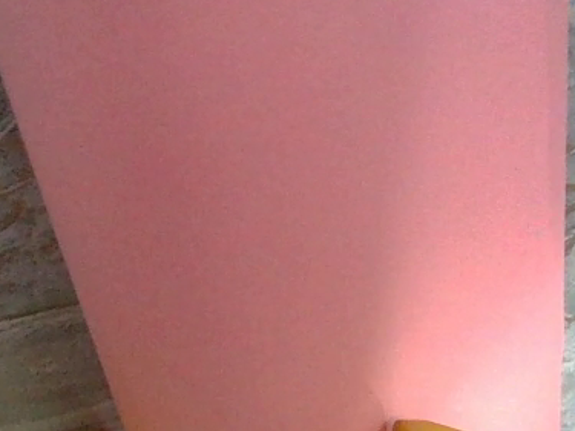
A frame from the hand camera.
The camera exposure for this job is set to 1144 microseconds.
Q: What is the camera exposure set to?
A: 1144 microseconds
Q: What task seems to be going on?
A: Unclear; perhaps handling a pink sheet.
Q: The paper located at (x=273, y=167) is how far from the camera? Round it. Write numbers in words.
A: eight centimetres
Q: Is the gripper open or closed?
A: I can't tell, because too little of the gripper is in view.
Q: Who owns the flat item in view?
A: Can't tell from the photo.
